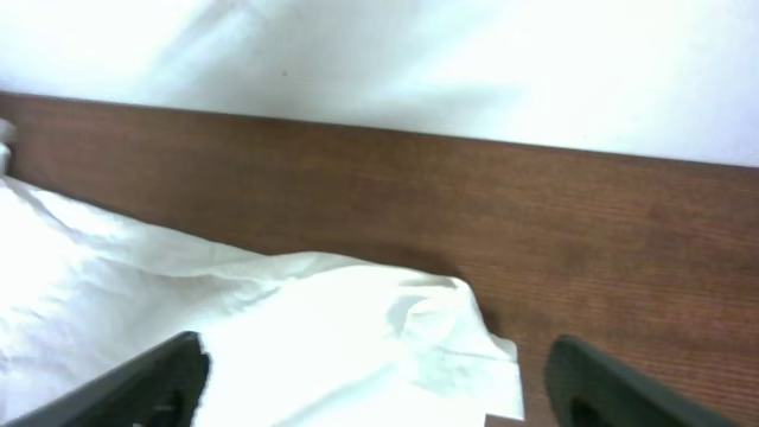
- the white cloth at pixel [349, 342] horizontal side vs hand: left
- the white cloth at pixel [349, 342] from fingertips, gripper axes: left by 1.6 cm; down by 8.9 cm; forward by 9.9 cm
